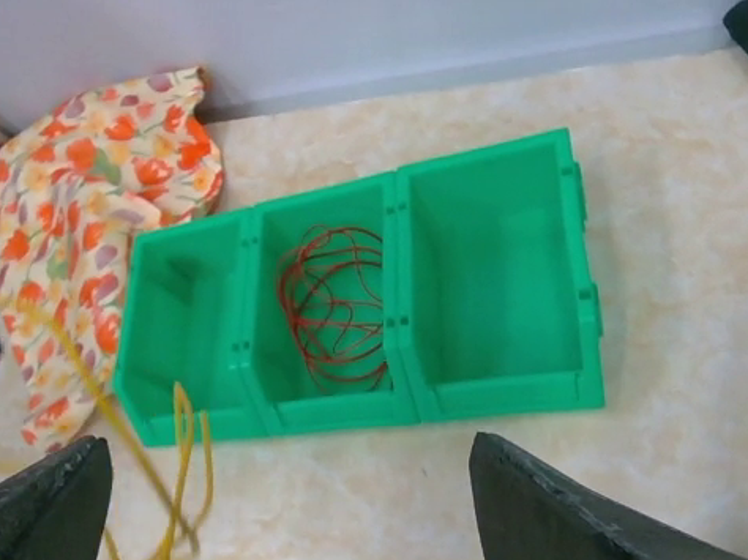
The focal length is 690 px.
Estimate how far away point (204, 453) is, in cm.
58.3
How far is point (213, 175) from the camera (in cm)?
69.5
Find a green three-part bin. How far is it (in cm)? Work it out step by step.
Pixel: (477, 212)
Opposite edges: (342, 185), (364, 426)
Apparent size = √((364 - 342)² + (426 - 185)²) = 242 px
True size ≈ 18.2 cm
Distance = focal length × true size / apparent size = 690 × 18.2 / 242 = 51.9 cm
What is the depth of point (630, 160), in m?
0.508
